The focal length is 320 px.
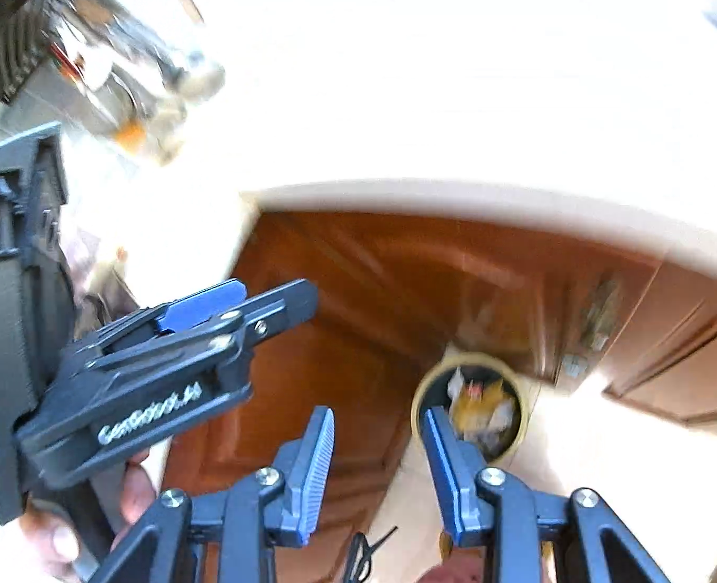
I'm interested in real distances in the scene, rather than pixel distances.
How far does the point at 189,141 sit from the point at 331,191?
1.796 ft

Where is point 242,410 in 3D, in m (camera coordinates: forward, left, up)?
(0.380, 0.154, -0.151)

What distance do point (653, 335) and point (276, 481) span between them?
27.8 cm

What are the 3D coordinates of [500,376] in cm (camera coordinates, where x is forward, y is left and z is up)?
(60.2, -29.3, -17.1)

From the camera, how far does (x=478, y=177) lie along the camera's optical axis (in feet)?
0.460

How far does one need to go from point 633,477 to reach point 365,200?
0.862 meters

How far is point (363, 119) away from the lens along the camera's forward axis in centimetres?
21.3

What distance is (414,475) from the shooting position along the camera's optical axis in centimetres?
77.7

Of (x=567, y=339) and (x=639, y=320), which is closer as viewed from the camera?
(x=639, y=320)

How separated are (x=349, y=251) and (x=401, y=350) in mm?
351

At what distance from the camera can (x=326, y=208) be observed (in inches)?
9.70

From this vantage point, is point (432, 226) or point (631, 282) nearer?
point (631, 282)

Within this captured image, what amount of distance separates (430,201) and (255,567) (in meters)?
0.178

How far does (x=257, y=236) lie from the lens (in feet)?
1.088

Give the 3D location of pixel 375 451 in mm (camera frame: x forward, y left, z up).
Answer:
(685, -36, -372)

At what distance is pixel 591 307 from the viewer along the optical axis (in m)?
0.192

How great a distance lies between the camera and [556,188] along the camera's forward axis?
0.116 metres

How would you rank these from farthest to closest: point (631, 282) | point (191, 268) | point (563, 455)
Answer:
1. point (563, 455)
2. point (191, 268)
3. point (631, 282)

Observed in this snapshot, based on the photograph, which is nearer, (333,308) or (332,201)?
(332,201)

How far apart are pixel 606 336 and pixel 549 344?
13.5 cm

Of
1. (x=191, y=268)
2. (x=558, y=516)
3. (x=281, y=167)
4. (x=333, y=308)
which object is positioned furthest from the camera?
(x=333, y=308)

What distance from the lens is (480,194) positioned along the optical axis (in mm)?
147

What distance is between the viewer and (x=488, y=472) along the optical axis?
0.068 meters
